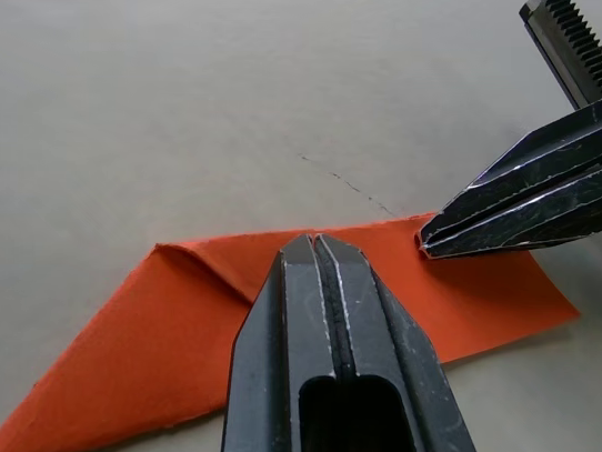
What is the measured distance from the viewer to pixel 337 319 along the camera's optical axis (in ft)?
0.22

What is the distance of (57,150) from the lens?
106 mm

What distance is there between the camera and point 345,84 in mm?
166

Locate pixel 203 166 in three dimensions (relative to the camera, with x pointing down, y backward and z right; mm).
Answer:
(-17, -121, -27)

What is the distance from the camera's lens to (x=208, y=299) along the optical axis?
0.304 feet

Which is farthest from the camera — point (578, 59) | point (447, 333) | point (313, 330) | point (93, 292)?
point (578, 59)

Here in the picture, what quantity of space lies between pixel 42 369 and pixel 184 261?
0.113 feet

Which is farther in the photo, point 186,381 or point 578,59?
point 578,59

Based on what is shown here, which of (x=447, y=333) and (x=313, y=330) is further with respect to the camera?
(x=447, y=333)

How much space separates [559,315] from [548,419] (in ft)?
0.11

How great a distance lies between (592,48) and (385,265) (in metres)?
0.11

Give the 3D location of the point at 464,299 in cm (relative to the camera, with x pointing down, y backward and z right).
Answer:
(2.0, -12.3, 4.5)

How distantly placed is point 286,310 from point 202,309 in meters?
0.03

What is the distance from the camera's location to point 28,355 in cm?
7.9

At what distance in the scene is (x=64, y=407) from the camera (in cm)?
7.5

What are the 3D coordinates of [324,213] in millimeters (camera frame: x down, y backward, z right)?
(-3, -124, 7)

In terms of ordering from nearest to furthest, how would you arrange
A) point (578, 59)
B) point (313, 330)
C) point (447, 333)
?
1. point (313, 330)
2. point (447, 333)
3. point (578, 59)

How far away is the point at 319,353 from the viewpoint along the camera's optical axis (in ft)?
0.20

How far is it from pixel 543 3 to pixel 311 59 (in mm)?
83

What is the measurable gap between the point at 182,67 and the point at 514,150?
0.339ft

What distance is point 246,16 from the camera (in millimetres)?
169

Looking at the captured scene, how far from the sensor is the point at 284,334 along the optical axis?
0.06m

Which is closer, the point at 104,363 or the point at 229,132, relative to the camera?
the point at 104,363
